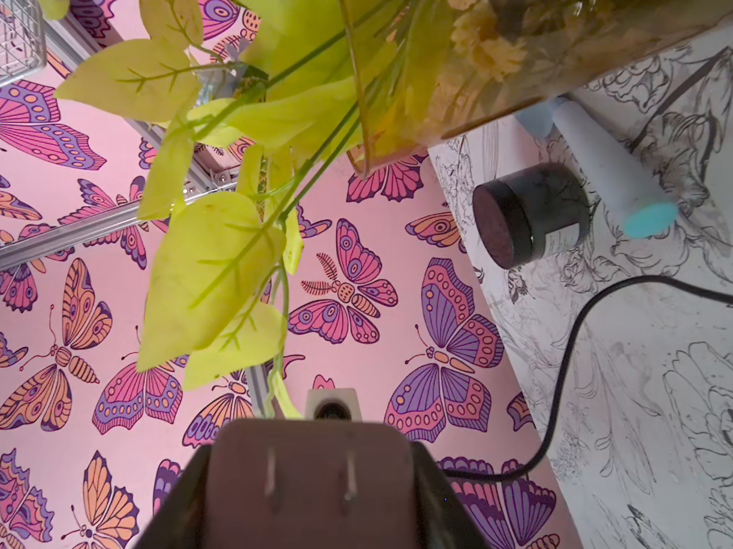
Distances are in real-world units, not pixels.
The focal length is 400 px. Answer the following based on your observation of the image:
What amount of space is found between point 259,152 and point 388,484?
121 millimetres

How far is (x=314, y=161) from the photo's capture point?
6.34 inches

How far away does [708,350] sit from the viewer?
268 millimetres

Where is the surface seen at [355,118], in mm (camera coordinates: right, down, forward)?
(-5, -56, 151)

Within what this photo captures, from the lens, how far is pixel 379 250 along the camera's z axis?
2.464 ft

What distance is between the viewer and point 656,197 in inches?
9.11

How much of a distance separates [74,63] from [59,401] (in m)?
0.617

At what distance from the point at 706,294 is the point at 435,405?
0.499 m

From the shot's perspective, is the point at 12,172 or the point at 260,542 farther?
the point at 12,172

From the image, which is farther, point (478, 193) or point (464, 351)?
point (464, 351)

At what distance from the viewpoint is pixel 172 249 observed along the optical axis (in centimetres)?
12.6

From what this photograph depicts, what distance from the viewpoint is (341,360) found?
0.722 m

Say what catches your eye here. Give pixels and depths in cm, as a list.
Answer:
- pale pink square charging adapter [307,500]: 7.6 cm

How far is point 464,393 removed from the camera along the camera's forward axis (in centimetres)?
71.3

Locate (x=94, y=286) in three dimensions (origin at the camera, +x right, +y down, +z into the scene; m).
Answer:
(-0.544, 0.023, 0.743)

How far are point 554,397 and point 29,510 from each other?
34.72 inches

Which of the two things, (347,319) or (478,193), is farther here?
(347,319)

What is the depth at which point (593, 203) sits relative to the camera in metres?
0.321
